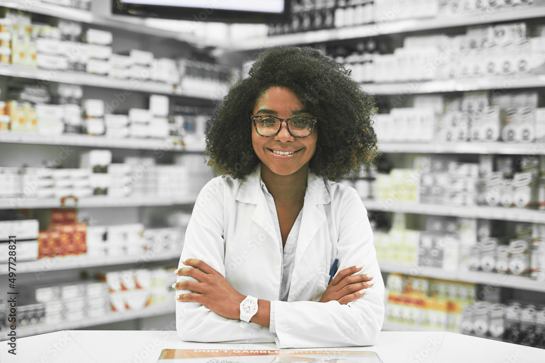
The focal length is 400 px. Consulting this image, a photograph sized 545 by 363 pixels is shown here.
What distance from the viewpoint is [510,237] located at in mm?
3051

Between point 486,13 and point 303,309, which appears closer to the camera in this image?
point 303,309

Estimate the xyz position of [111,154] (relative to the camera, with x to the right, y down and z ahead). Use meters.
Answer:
(-1.43, -0.24, 3.56)

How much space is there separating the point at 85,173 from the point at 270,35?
2.04m

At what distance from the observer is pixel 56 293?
2.89 meters

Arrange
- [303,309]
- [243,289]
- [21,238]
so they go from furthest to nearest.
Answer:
[21,238] → [243,289] → [303,309]

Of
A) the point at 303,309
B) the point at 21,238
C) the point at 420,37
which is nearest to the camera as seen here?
the point at 303,309

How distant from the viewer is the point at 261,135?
1527 mm

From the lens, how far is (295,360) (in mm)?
1123

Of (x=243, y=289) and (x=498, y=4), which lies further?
(x=498, y=4)

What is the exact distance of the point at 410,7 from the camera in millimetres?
3092

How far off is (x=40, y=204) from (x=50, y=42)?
1.14m

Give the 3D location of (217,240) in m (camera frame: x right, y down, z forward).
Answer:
(-0.21, 0.23, 1.54)

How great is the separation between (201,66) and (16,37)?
153cm

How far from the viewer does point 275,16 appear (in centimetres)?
300

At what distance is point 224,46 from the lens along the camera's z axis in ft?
13.0

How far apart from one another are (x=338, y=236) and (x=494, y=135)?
186 cm

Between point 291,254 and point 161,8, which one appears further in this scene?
point 161,8

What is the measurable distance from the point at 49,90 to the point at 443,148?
3.00 metres

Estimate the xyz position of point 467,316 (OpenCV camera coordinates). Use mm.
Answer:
(1411, 976, 2898)

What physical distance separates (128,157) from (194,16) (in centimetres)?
138

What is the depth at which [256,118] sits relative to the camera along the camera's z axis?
155 centimetres

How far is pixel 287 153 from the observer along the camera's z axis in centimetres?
156
